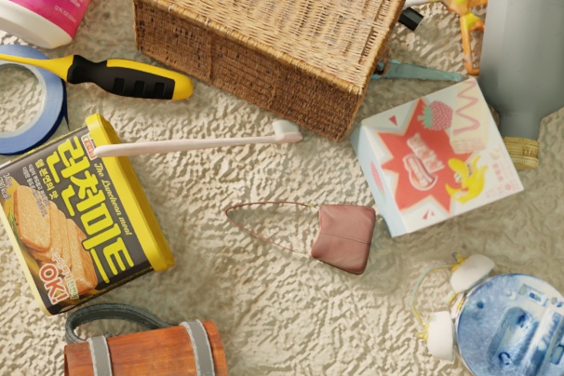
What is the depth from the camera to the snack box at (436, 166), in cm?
66.2
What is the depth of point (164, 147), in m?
0.66
